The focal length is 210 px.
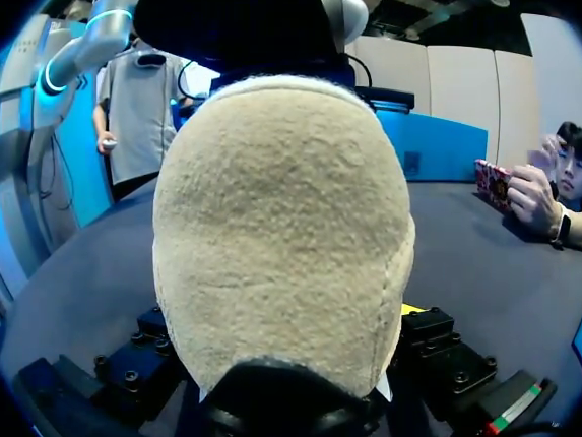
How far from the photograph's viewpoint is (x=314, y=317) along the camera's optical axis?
1.77 inches

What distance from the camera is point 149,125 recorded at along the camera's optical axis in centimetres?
71.6

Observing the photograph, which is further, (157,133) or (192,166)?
(157,133)

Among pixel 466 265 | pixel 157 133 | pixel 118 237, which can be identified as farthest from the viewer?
pixel 157 133

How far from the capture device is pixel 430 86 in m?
1.618

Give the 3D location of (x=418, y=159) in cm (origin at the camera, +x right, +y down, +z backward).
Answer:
(25.7, -12.1, -36.4)

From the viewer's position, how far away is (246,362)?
0.043 m

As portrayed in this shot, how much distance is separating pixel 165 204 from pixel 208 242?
0.063 feet

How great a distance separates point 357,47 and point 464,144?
2.002m

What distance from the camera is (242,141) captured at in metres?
0.046

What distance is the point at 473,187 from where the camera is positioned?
35.0 centimetres

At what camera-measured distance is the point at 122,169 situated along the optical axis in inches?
26.89

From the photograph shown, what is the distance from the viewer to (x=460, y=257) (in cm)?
15.7

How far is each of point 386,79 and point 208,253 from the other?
237.2cm

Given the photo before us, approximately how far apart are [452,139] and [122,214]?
0.696 metres

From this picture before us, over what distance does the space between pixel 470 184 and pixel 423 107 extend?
6.607 ft

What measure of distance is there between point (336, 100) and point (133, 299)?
0.644 feet

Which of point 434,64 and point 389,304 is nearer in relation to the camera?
point 389,304

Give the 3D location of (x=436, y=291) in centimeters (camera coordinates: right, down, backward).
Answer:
(11.0, 5.5, -12.9)

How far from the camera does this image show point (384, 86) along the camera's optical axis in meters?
1.717

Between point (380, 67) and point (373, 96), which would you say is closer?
point (373, 96)

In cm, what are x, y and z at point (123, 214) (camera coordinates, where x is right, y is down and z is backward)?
(-32.2, -0.8, -31.9)

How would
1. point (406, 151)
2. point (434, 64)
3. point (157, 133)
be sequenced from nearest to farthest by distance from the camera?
1. point (406, 151)
2. point (157, 133)
3. point (434, 64)
